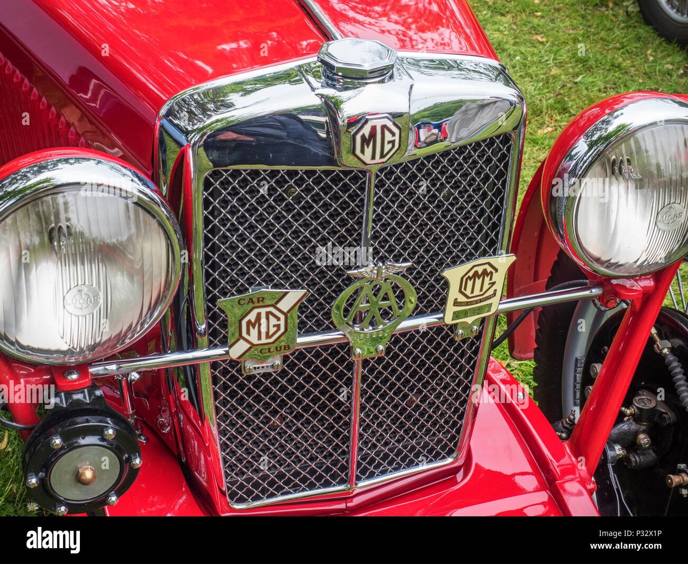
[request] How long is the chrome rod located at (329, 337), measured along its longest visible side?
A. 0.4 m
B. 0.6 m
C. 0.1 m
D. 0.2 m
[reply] B.
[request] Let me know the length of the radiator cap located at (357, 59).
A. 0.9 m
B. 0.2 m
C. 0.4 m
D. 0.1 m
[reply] D.
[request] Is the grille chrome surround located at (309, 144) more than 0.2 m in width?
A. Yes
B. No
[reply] A.
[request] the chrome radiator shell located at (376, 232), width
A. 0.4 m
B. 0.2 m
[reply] A.
